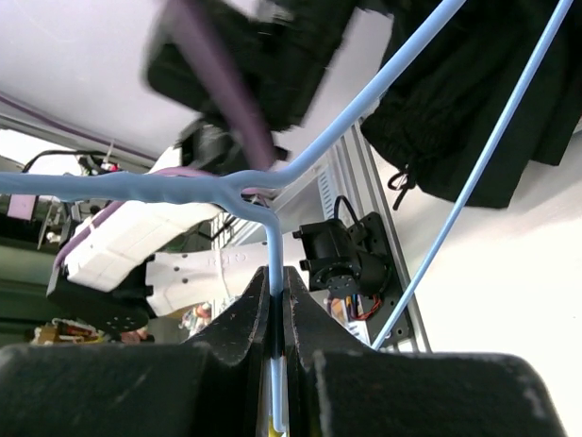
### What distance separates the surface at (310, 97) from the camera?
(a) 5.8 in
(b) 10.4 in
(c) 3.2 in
(b) 10.4 in

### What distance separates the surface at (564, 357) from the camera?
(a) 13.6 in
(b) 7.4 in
(a) 13.6 in

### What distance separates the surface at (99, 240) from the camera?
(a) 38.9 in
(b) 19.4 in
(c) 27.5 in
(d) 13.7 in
(d) 13.7 in

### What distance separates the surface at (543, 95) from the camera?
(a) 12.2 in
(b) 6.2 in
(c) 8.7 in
(a) 12.2 in

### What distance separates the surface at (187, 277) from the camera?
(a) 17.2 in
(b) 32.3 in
(a) 17.2 in

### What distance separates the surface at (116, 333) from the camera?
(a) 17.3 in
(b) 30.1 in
(a) 17.3 in

